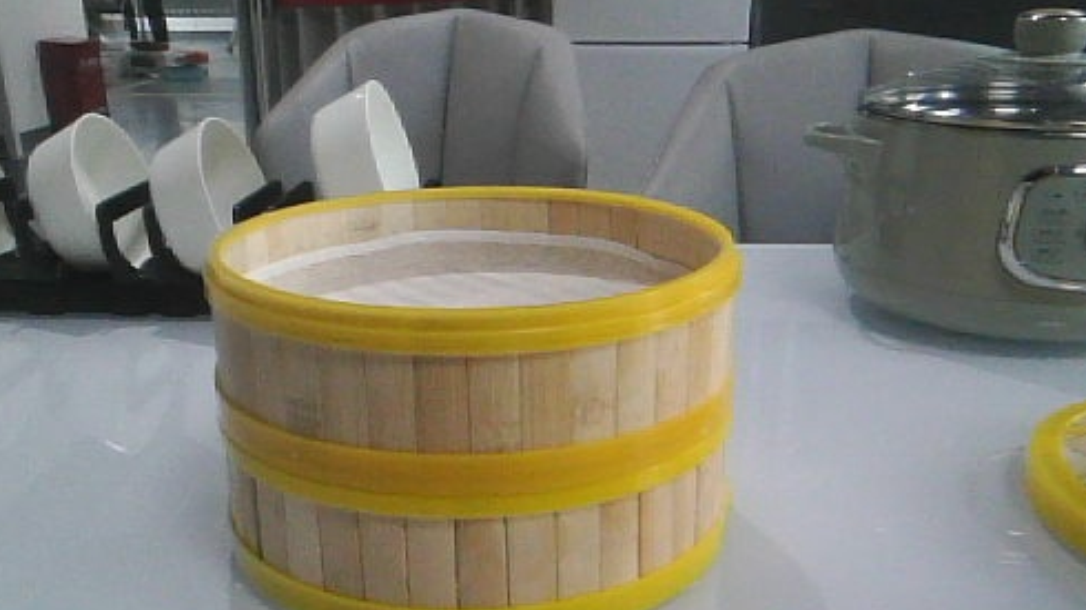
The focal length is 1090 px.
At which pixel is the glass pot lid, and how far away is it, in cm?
(1051, 78), 69.9 cm
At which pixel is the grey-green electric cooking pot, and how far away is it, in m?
(974, 236), 0.659 m
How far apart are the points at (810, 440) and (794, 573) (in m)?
0.137
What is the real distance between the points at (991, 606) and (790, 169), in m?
0.736
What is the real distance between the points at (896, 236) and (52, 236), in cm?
57.6
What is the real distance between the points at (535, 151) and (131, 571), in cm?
112.5
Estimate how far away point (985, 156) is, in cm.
64.7
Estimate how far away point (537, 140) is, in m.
1.472
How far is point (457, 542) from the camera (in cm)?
38.5
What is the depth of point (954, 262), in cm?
67.0
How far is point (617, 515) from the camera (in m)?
0.398
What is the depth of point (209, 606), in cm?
43.5
